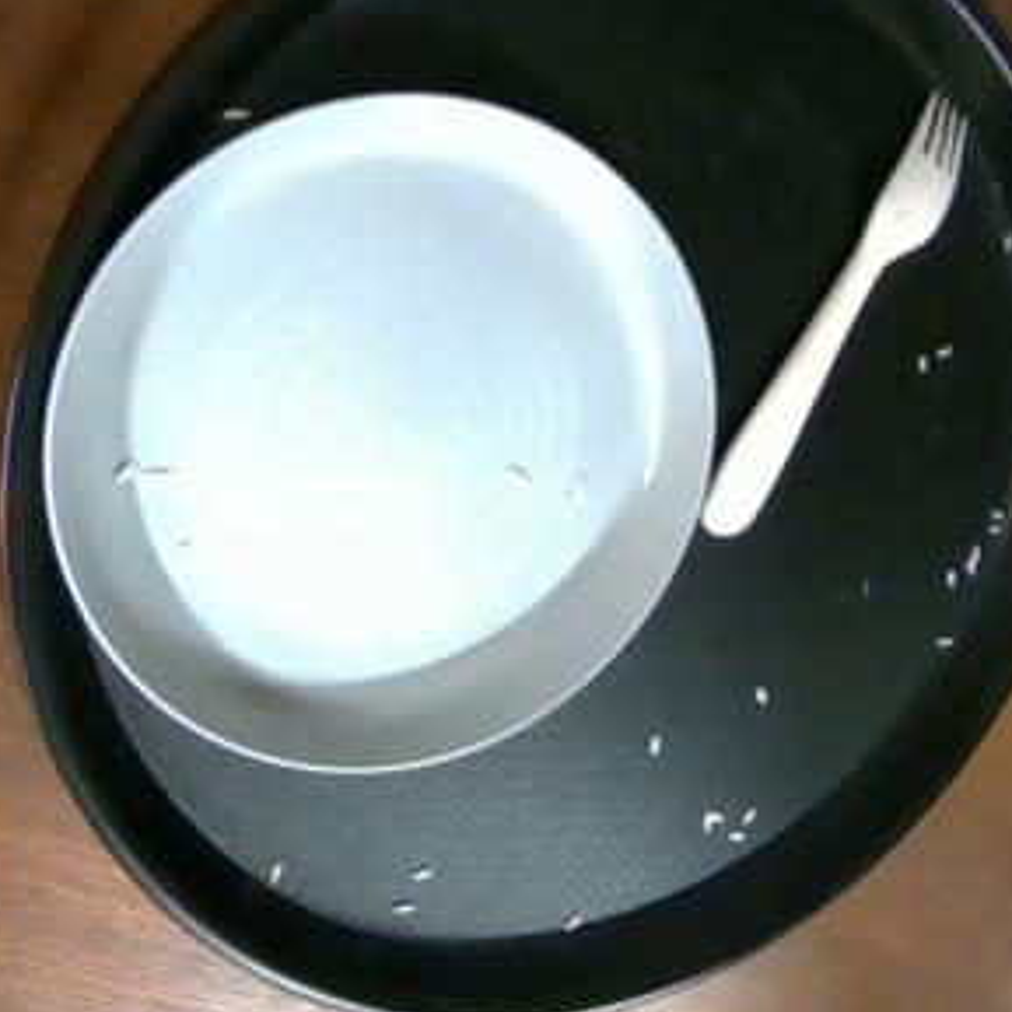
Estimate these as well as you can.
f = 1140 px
To pick up the plate at column 379, row 425, how wide is it across? approximately 187 millimeters
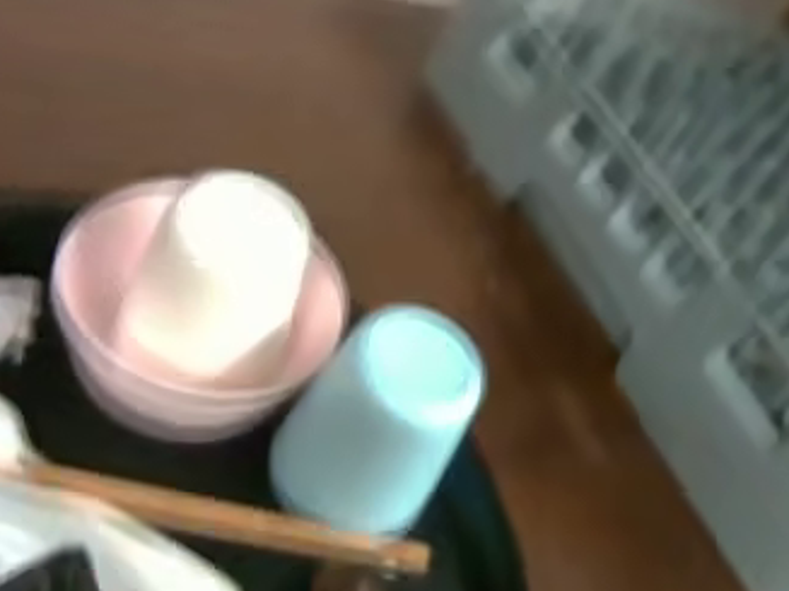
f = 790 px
To pick up the cup at column 375, row 428, how wide is it across? approximately 62 millimeters
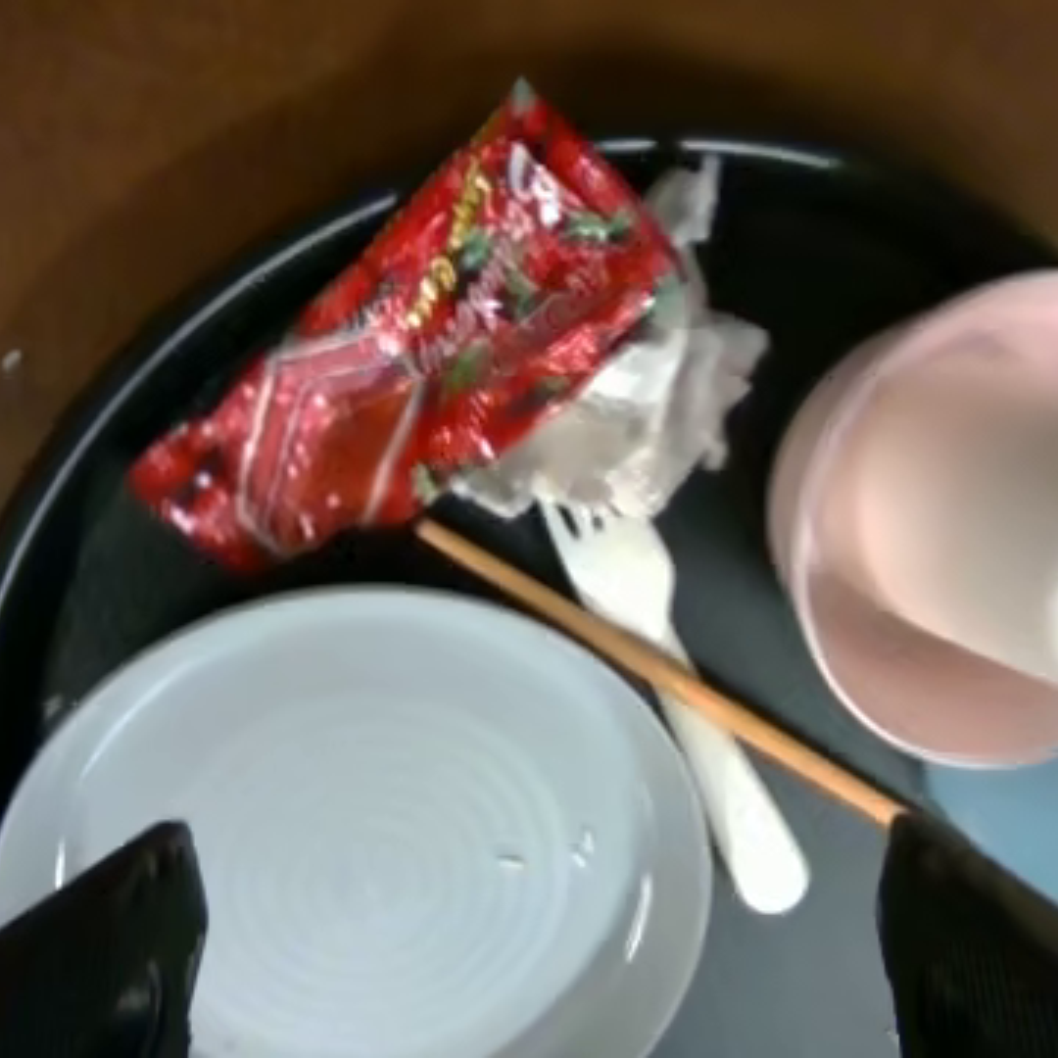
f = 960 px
To pick up the red wrapper at column 471, row 321, how wide is it across? approximately 53 millimeters
